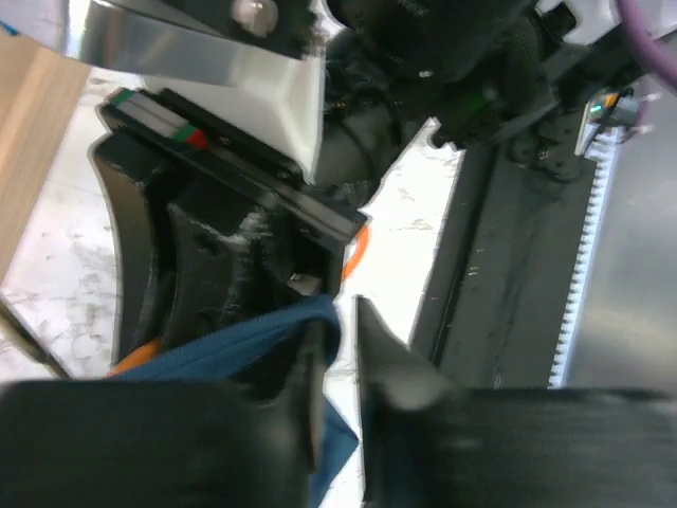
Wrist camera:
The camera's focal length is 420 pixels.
camera to the spot at pixel 26,131 distance pls
A rough figure will do.

about 366 millimeters

Distance of the spot at pixel 362,329 relative to the spot at pixel 84,71? A rough figure will do.

about 454 millimeters

am i right that the spot at pixel 520,343 is further from camera than the spot at pixel 362,329

yes

distance from camera to the spot at pixel 84,71? A rough figure will do.

about 415 millimeters

Find the distance between the spot at pixel 609,228 and the camera. A rough figure will do.

about 446 millimeters

From the spot at pixel 609,228, how far is the spot at pixel 520,343? A rough figure will do.

about 164 millimeters

Tell me the distance from the viewpoint to the spot at pixel 248,339. A rough figure will do.

about 113 millimeters

Please verify whether the lens is less than 60 millimeters from the spot at pixel 233,302.

no

